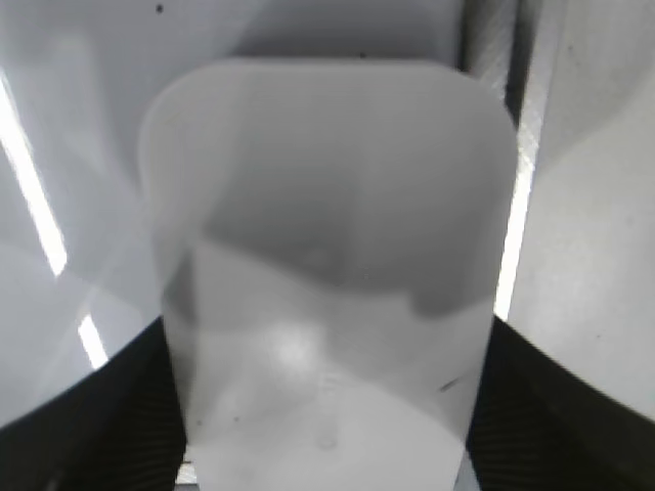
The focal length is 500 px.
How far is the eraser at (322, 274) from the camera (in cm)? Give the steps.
Physical span ~ 6.0 cm
Edges: (163, 274), (497, 274)
Span in the image = 497 - 163 = 334 px
Depth = focal length * physical span / span in the image = 500 * 6.0 / 334 = 9.0 cm
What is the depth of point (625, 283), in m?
0.142
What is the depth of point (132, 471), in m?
0.082
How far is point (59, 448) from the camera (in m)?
0.067
